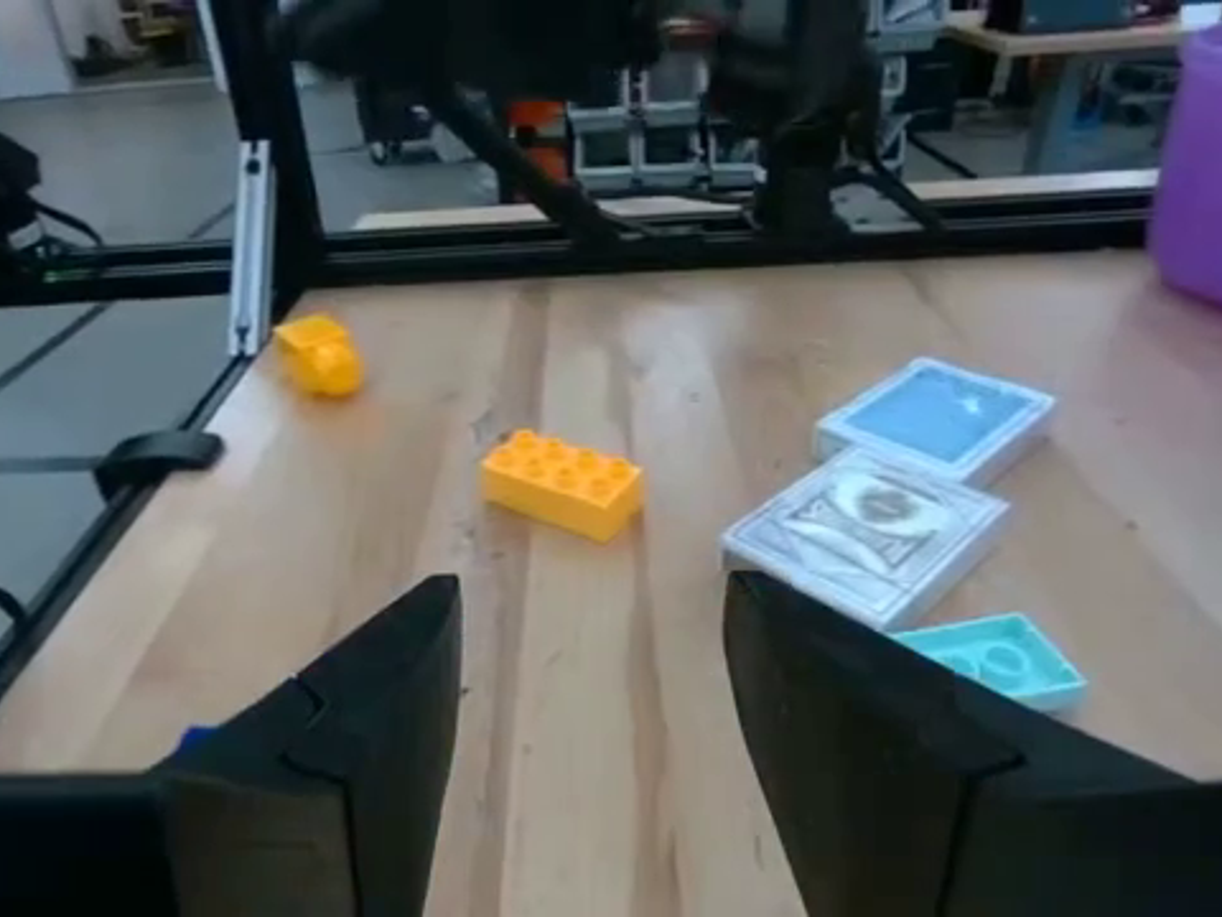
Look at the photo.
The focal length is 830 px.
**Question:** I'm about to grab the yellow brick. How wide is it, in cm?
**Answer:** Roughly 3.6 cm

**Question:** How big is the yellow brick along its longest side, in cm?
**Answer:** Roughly 6.9 cm

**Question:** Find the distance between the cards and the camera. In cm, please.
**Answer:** Roughly 30.4 cm

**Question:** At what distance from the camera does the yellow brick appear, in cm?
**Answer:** Roughly 33.7 cm

